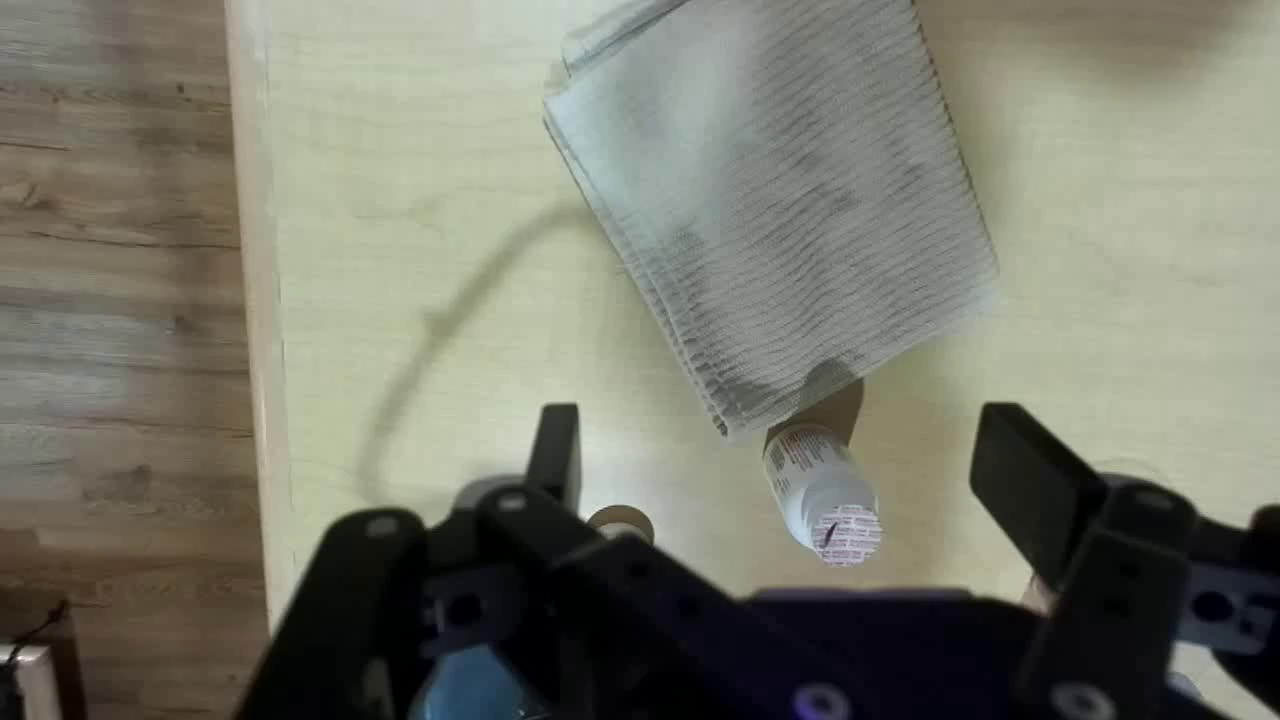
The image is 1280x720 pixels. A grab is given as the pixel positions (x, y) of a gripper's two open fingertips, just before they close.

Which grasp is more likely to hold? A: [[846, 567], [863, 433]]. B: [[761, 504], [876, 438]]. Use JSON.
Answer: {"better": "A", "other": "slips"}

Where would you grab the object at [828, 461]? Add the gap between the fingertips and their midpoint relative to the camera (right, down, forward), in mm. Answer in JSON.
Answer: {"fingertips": [[768, 532], [885, 472]], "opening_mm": 68, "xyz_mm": [96, 74, 385]}

